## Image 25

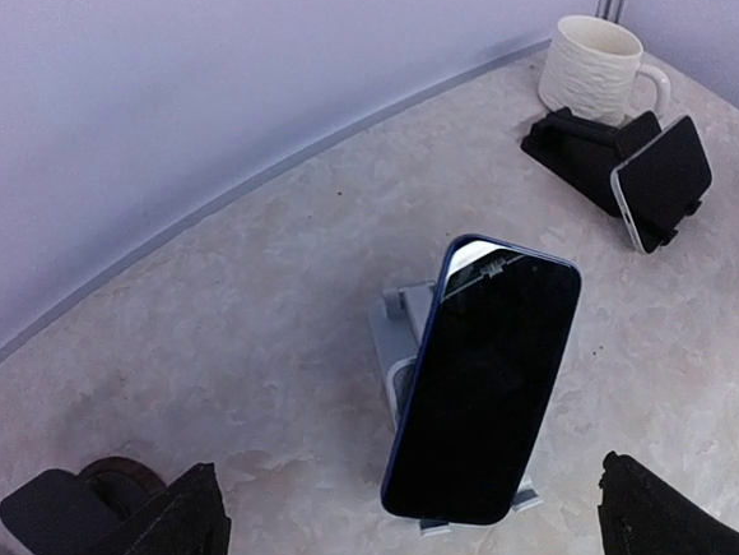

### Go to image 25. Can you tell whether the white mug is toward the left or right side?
right

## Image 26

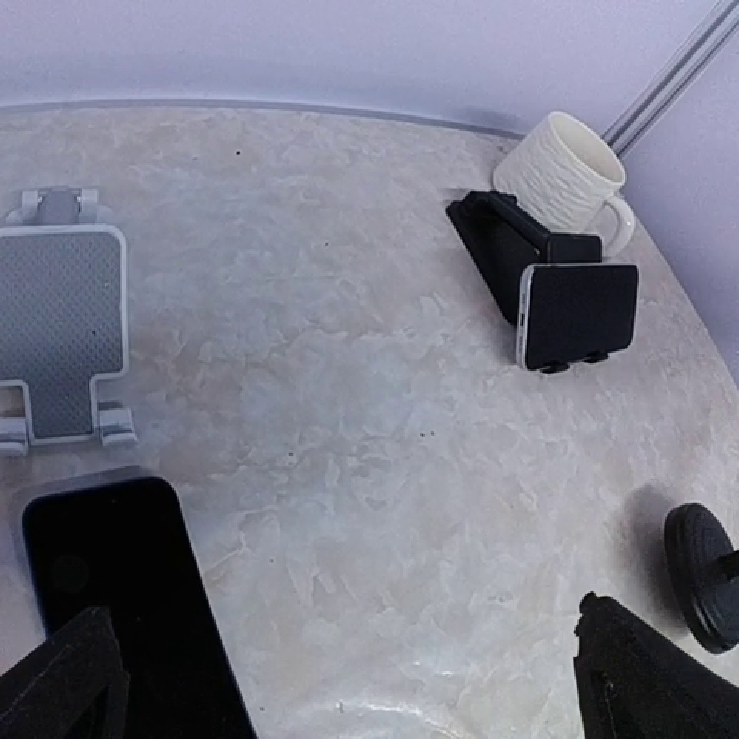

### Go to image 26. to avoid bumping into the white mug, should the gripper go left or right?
left

